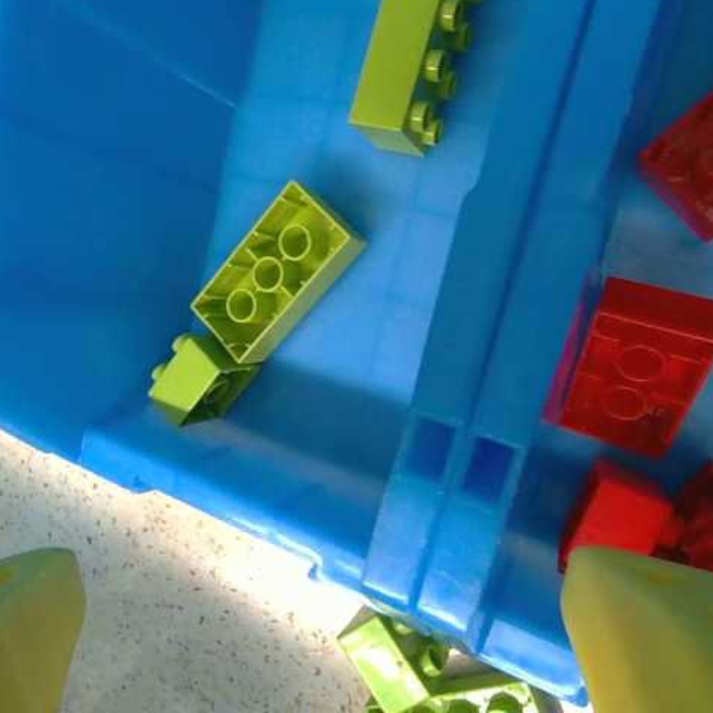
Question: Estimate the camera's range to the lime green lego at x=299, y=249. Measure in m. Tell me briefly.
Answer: Close to 0.222 m.

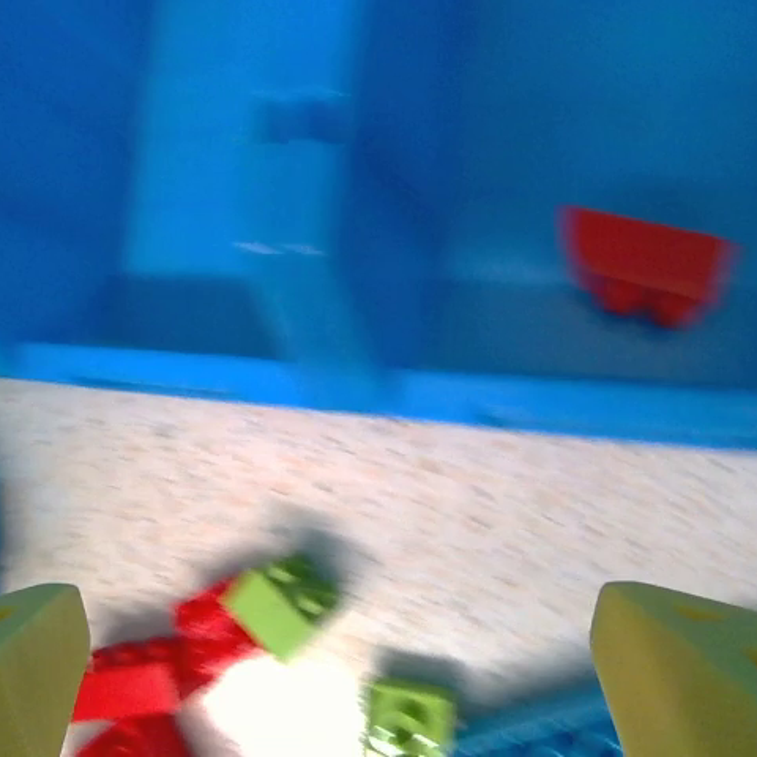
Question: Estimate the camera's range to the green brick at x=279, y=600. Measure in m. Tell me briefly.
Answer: Close to 0.220 m.

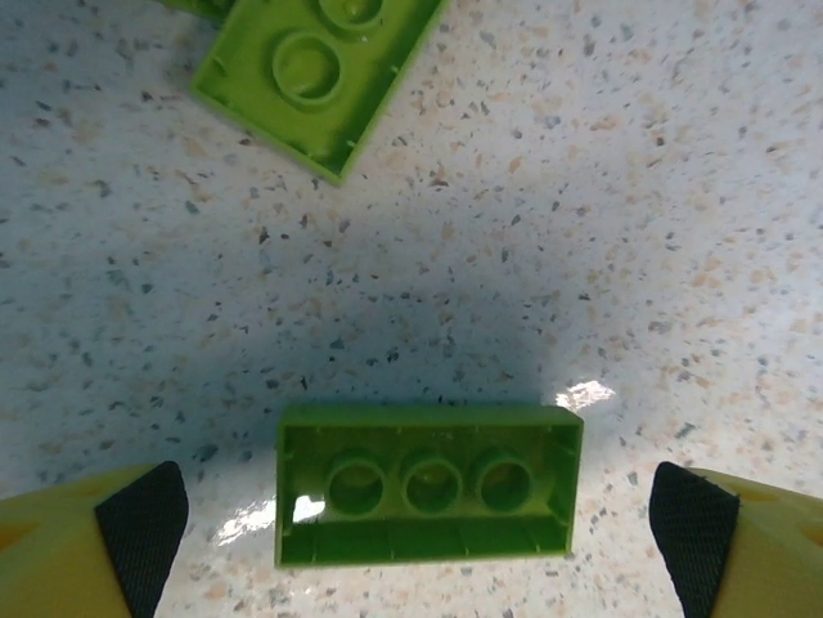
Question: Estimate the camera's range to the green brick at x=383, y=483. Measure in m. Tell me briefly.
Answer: Close to 0.103 m.

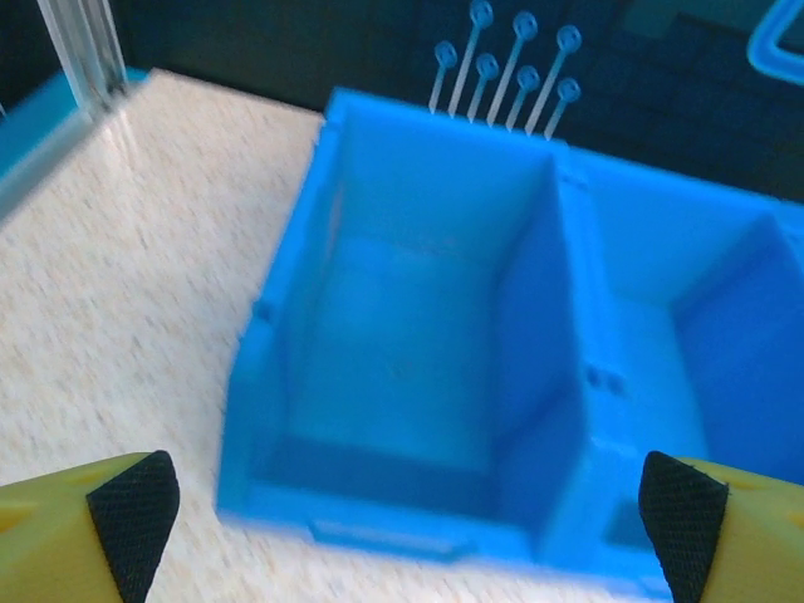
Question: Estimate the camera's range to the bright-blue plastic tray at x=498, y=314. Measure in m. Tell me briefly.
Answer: Close to 0.355 m.

